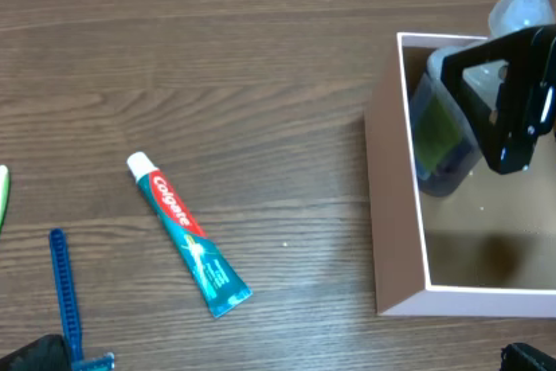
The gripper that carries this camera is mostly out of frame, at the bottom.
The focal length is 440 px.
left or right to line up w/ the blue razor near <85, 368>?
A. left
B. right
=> A
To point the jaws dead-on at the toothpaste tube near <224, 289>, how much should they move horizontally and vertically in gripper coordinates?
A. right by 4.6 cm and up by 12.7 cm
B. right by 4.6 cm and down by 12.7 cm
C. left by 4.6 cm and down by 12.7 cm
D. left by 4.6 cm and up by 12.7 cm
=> C
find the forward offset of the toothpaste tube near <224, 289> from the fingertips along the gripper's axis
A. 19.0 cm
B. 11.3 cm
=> A
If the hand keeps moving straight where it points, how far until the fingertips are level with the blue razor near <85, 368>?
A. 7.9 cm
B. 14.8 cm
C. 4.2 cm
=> B
